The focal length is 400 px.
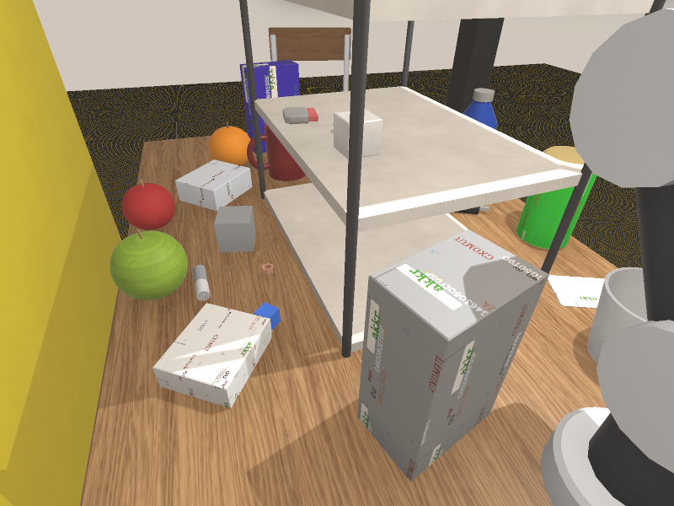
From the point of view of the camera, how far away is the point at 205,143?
81.6 centimetres

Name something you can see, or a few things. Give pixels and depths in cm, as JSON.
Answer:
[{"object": "cube", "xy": [369, 133], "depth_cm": 37.5}, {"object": "box", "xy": [441, 344], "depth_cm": 20.4}]

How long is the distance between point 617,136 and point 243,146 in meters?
0.592

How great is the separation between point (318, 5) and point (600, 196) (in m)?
2.669

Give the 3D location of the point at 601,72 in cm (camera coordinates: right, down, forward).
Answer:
(13.1, -8.9, 19.5)

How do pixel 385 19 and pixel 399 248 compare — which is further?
pixel 399 248

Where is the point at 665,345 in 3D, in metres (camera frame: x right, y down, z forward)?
(0.158, 0.044, 0.190)

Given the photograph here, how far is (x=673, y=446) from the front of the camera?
195 millimetres

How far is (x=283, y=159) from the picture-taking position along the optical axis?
65.9cm

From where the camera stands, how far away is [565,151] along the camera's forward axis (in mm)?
488

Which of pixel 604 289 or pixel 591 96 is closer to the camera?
pixel 591 96

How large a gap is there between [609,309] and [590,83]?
0.738 ft

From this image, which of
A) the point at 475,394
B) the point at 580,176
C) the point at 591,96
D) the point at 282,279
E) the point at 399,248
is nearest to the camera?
the point at 591,96

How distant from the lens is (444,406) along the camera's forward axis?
9.76 inches

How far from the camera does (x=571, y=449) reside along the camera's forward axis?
275 millimetres

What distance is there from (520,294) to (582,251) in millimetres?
372

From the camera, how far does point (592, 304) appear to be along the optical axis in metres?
0.443

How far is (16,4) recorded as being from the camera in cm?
58.8
